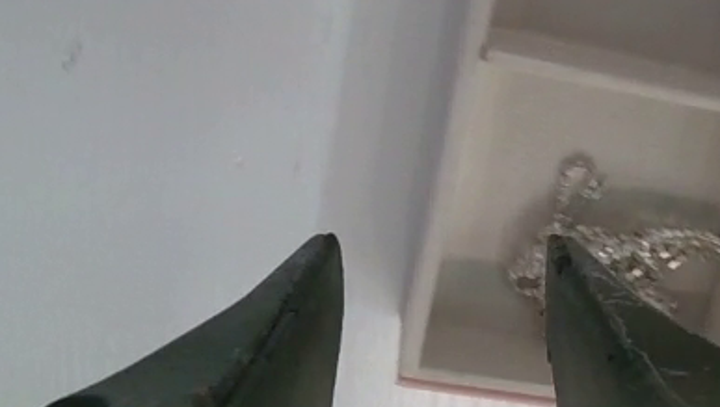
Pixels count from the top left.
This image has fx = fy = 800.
(1) Report the depth value at the tray at column 462, row 78. Tell me briefly.
Solution: Roughly 178 mm.
(2) How far away does point column 685, row 99 sit from the point where this was shot? Tell me briefly.
Solution: About 173 mm.
(3) Does point column 652, row 320 or point column 471, row 177 sit farther from the camera? Answer in a sentence.
Solution: I'd go with point column 471, row 177.
(4) Work out how far point column 495, row 262 is from the camera's viewpoint. Tell me briefly.
Solution: Around 218 mm.
(5) What's the range from the camera to point column 162, row 138? Tell me briefly.
Solution: Approximately 212 mm.
(6) What's the spatial distance between point column 685, row 99 and the tray at column 462, row 78? Tell me briefly.
Solution: Somewhere around 51 mm.
(7) Does point column 430, row 116 fall at a range of less than 300 mm from the camera?
Solution: yes
(8) Quick one: depth of point column 475, row 380? Answer in a sentence.
Solution: I'd say 203 mm.
